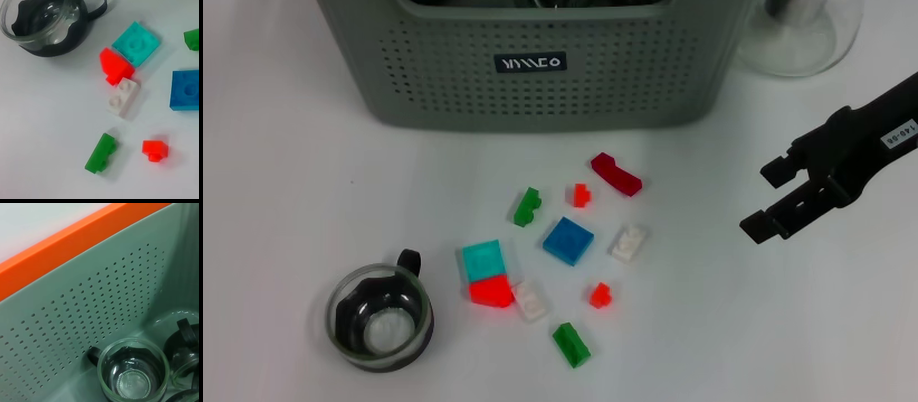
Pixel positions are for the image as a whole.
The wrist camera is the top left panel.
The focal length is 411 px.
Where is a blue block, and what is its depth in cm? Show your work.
Location: (190, 88)
Edges: (191, 69), (191, 110)
Apparent span = 110 - 69 = 41 px
Physical span ≈ 3.4 cm
Depth = focal length × physical span / apparent span = 411 × 3.4 / 41 = 34.1 cm
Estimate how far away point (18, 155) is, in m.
0.373
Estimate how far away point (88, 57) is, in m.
0.393
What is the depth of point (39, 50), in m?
0.386
